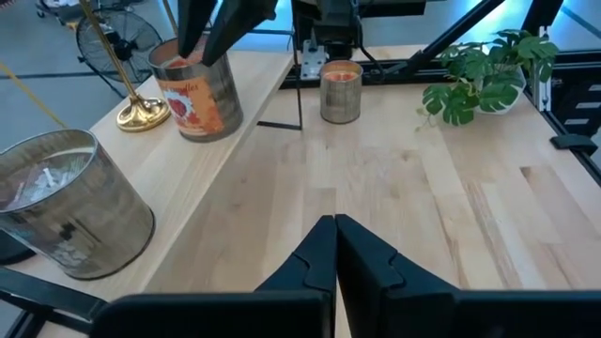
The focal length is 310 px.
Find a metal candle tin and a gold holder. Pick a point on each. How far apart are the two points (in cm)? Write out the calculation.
Metal candle tin: at (76, 214), depth ≈ 19.4 cm
Gold holder: at (146, 113), depth ≈ 36.8 cm
Gap in the image plane ≈ 10.9 cm
Depth gap = 36.8 − 19.4 = 17.4 cm
Straight-line distance = √(gap in the image plane² + depth gap²) = √(10.9² + 17.4²) = 20.5 cm
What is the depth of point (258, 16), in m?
0.27
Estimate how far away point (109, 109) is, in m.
2.31
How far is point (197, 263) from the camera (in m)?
0.40
